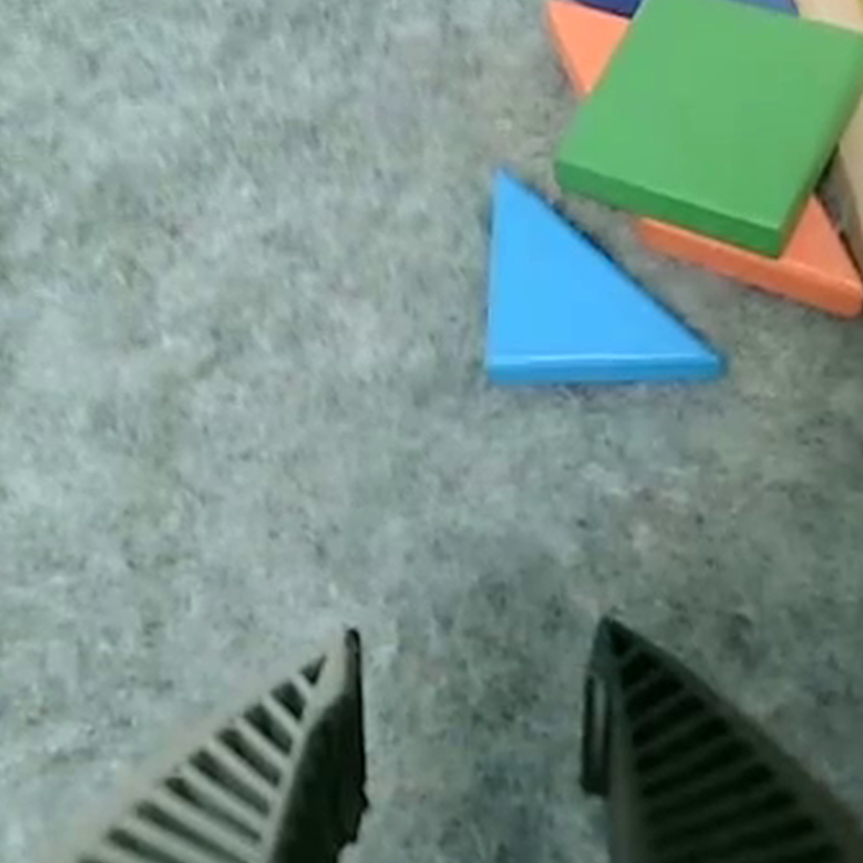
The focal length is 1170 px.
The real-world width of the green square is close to 3.4cm.
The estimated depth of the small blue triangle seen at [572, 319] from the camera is 16.1cm.
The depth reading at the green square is 16.3cm.
